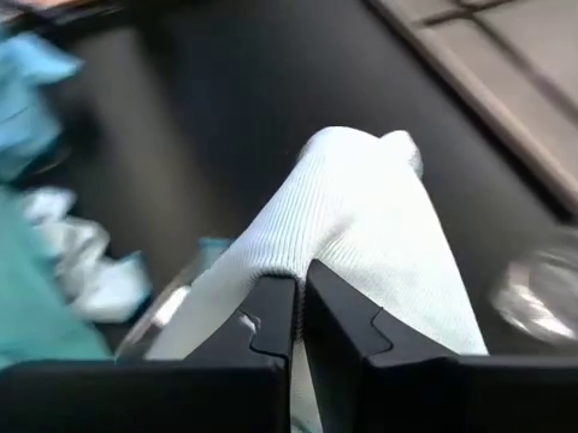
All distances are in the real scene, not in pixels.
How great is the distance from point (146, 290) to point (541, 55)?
1976 millimetres

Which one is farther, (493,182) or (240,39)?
(240,39)

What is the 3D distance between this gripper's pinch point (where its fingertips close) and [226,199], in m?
0.388

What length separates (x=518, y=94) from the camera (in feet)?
5.383

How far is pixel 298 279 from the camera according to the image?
93 mm

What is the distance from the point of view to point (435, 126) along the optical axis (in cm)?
53.9

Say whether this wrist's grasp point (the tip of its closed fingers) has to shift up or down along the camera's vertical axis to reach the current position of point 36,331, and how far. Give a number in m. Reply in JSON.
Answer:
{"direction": "down", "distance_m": 0.099}

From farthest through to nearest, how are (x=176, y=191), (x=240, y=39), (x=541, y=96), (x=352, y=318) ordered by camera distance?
(x=541, y=96)
(x=240, y=39)
(x=176, y=191)
(x=352, y=318)

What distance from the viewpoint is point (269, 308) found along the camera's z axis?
7.5 centimetres

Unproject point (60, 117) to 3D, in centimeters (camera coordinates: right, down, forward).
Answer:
(-33.7, -14.7, 55.7)

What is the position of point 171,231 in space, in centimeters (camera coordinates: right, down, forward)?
(-14.2, 1.8, 46.6)

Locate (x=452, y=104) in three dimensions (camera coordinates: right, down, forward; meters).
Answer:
(0.226, -0.157, 0.557)

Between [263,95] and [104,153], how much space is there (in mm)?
238

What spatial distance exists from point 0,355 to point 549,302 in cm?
52.3

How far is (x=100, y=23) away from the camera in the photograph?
661mm

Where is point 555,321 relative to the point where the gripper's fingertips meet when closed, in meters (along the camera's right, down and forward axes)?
(0.234, 0.076, 0.252)

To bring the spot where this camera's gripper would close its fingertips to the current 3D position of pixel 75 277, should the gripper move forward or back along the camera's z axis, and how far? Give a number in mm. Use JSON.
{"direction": "forward", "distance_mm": 303}

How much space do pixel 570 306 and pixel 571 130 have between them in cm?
152.9

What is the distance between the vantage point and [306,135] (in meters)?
0.533

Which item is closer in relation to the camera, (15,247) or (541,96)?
(15,247)

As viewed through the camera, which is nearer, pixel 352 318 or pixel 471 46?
pixel 352 318

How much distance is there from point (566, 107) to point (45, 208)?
1851 millimetres

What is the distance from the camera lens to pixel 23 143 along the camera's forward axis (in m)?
0.480

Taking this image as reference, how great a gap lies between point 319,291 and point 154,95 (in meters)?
0.567

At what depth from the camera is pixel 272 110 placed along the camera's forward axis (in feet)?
1.828

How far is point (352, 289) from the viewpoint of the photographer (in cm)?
8.6

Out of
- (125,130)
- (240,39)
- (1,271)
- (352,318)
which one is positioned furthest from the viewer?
(240,39)
